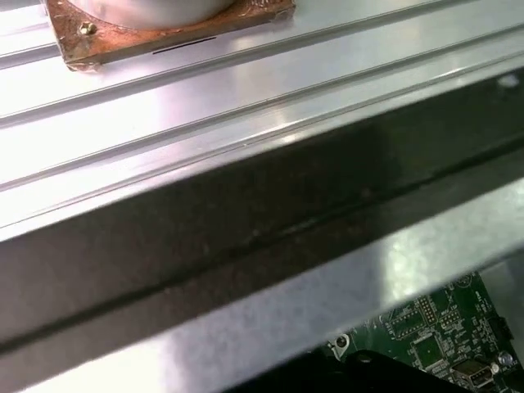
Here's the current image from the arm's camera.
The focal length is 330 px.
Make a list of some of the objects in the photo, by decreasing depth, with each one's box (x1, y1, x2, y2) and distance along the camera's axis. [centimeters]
- copper metal plate: [46, 0, 295, 70]; 20.1 cm
- green circuit board: [324, 273, 522, 393]; 18.6 cm

